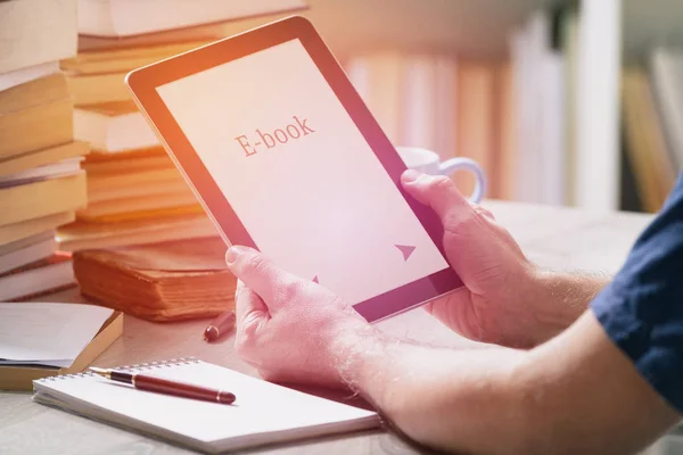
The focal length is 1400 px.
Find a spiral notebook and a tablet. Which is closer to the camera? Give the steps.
Spiral notebook: pixel (204, 418), depth ≈ 86.1 cm
Tablet: pixel (297, 166), depth ≈ 101.5 cm
Compare the depths: 86.1 < 101.5
Closer: spiral notebook
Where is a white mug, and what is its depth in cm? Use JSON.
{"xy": [444, 167], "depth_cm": 117.2}
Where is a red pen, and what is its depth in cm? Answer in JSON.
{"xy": [166, 386], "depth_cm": 90.3}
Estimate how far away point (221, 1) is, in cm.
117.8
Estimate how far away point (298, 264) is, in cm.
98.4
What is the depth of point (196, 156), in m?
0.989
